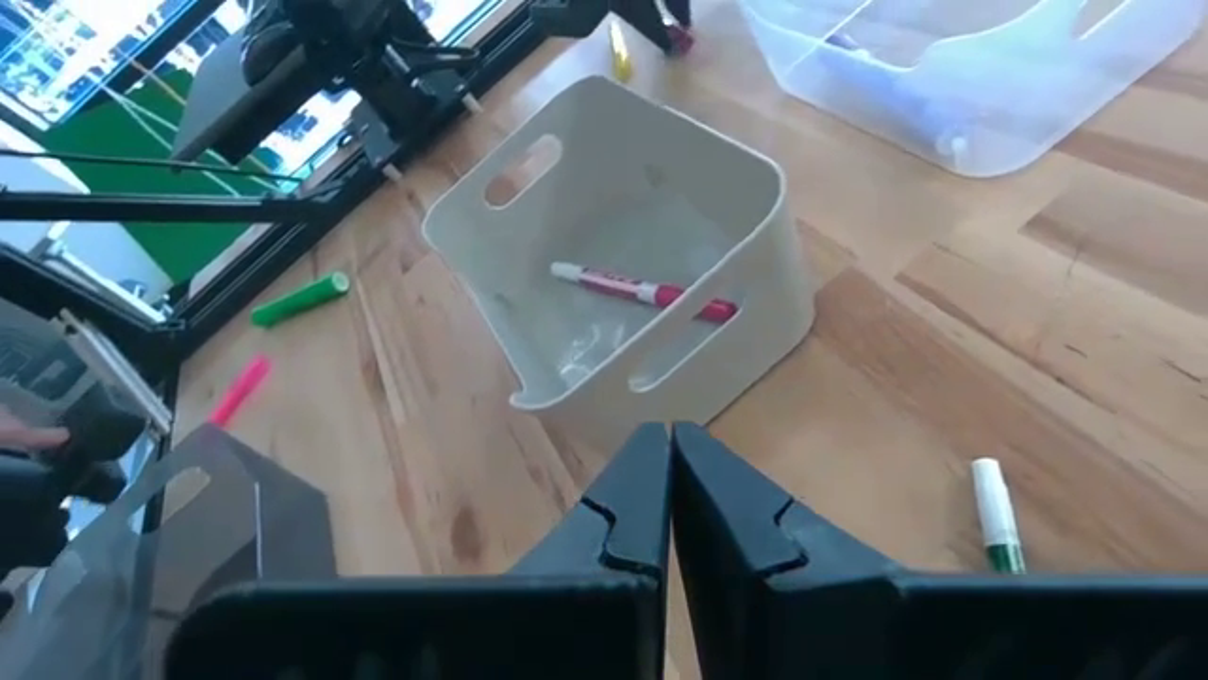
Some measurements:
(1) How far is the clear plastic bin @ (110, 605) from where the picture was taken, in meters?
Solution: 0.374 meters
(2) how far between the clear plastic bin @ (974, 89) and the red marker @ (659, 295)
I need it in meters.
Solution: 0.166 meters
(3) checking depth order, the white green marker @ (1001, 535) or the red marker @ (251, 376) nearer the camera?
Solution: The white green marker
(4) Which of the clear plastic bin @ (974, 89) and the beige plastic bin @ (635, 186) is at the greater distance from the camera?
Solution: The beige plastic bin
